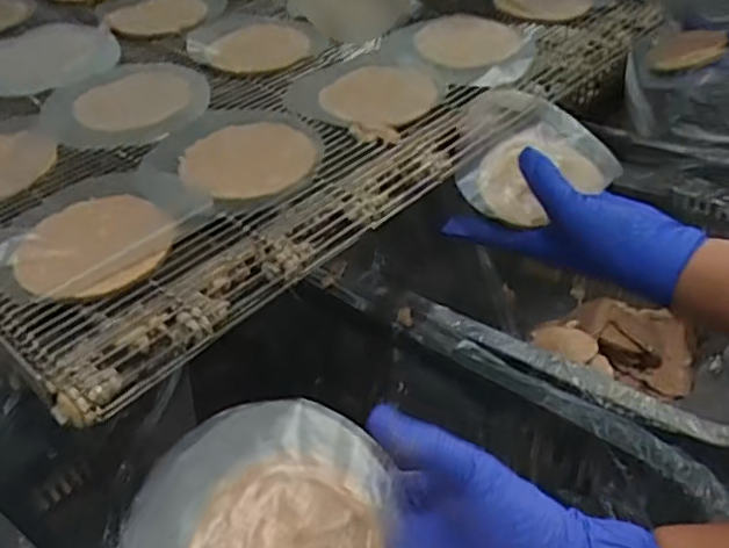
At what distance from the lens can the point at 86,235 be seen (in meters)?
0.402

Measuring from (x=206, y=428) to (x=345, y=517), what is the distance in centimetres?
7.9

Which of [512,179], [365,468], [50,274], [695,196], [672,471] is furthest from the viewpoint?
[695,196]

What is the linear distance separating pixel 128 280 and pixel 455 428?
32.0 cm

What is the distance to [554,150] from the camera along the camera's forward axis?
0.515 meters

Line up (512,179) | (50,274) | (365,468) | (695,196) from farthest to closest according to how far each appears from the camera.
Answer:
(695,196), (512,179), (50,274), (365,468)

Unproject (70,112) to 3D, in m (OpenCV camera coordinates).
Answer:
(-0.220, -0.121, 0.519)

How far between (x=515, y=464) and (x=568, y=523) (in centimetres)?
26.9

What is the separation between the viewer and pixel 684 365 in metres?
0.832

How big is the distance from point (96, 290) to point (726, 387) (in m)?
0.665

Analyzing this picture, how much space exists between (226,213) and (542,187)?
0.649 ft

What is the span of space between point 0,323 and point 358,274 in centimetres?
32.5

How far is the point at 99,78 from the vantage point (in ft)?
1.854

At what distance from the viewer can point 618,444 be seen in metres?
0.468

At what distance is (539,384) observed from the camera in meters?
0.513

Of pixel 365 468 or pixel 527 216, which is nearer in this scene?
pixel 365 468

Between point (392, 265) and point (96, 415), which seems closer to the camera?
point (96, 415)

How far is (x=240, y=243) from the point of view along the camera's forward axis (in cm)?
40.8

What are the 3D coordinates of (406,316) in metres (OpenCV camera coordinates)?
(0.035, 0.035, 0.581)

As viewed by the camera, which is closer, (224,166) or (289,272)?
(289,272)

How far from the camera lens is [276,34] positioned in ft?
1.960

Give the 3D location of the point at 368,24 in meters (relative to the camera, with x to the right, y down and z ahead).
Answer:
(0.005, -0.285, 0.796)

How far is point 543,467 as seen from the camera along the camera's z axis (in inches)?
20.99
